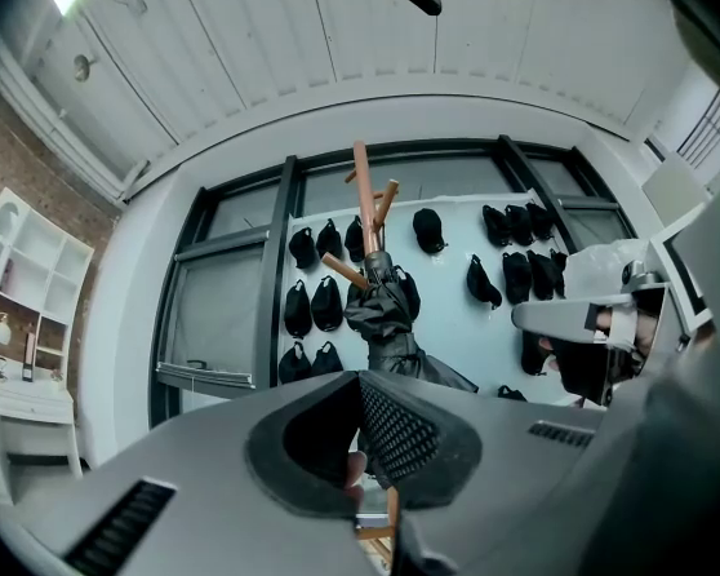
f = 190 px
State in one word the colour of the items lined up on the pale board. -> Black.
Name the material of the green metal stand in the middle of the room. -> It's brown and looks wooden, not green metal.
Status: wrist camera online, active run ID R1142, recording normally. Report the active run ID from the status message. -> The active run ID is R1142.
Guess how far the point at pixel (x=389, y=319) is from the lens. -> 8.2 in
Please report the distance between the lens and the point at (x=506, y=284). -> 32.2 in
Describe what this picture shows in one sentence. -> A wide-angle view of a white room shows a wooden stand with dark fabric hanging on it, in front of a pale board with rows of black items and dark-framed windows, with grey gripper parts in the foreground.
